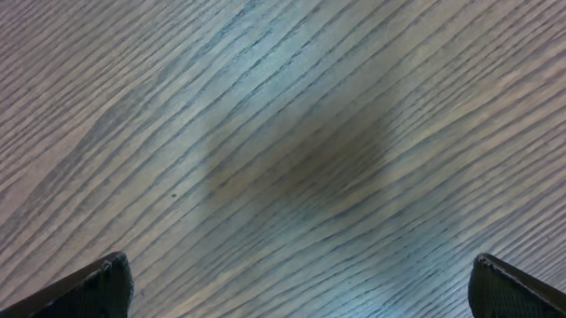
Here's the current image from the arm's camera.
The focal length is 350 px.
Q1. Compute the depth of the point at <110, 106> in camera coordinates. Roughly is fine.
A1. approximately 21 centimetres

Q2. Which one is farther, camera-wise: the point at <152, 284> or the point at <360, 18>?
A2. the point at <152, 284>

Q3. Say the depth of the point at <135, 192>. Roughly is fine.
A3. approximately 21 centimetres

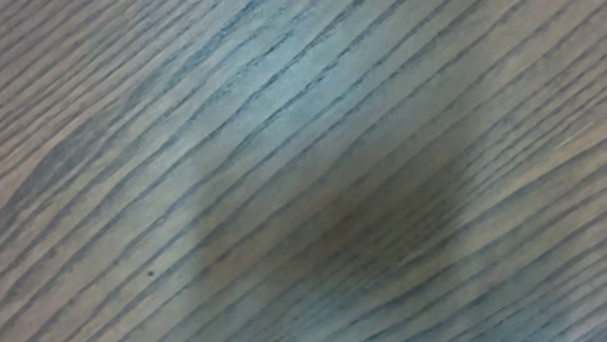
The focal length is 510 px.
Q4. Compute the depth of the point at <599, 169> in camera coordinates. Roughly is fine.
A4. approximately 20 centimetres

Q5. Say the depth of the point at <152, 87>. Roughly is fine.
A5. approximately 20 centimetres

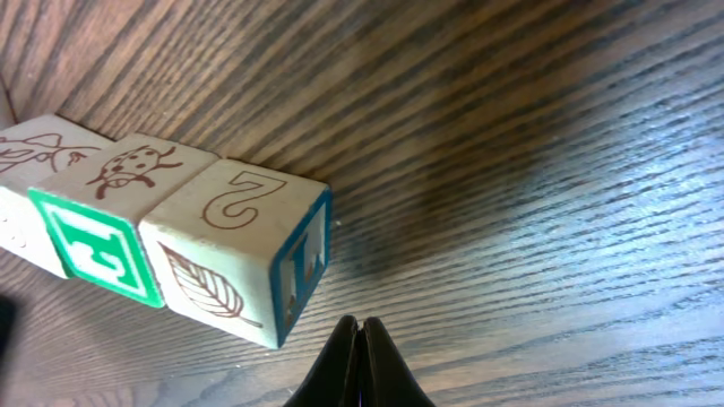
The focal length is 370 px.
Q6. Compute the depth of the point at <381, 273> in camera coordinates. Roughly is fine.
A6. approximately 10 centimetres

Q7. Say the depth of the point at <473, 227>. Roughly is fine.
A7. approximately 8 centimetres

